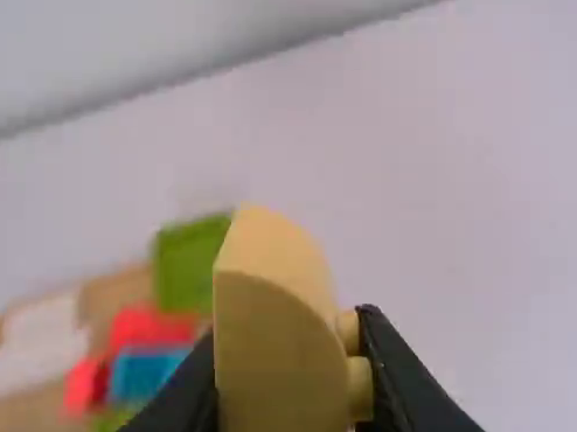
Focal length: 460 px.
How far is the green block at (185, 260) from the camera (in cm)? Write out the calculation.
Actual size ~ 6.7 cm
Endpoints: (174, 312), (194, 220)
Size in pixels = sqrt((194 - 174)**2 + (312 - 220)**2) = 94 px
Distance = focal length * actual size / size in pixels = 460 * 6.7 / 94 = 32.8 cm
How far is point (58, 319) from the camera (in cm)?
36.3
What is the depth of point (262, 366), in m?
0.07
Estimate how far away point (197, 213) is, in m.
0.40
